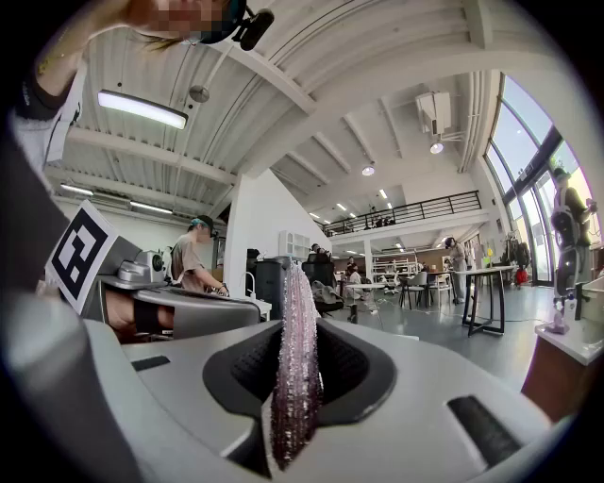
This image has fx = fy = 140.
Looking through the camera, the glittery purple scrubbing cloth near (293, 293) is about 0.1 metres away.
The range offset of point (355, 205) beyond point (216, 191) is 4.7 metres.
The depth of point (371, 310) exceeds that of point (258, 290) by 0.6 metres.
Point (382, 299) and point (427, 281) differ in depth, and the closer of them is point (427, 281).
